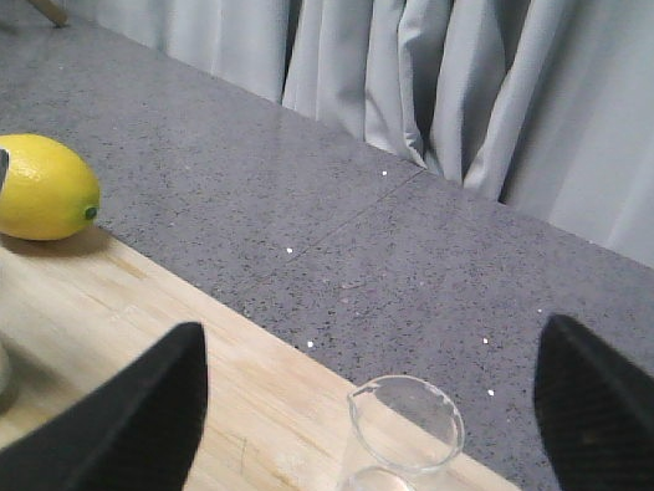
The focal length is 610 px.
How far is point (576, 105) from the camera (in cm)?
59.4
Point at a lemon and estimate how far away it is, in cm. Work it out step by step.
Pixel: (49, 199)
Endpoints: (45, 137), (46, 239)
Span in the image = √((46 − 45)² + (239 − 137)²) = 102 px
Real span ≈ 6.5 cm
Distance from the camera = focal length × real span / span in the image = 610 × 6.5 / 102 = 38.9 cm
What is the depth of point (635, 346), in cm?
46.5
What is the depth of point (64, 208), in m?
0.372
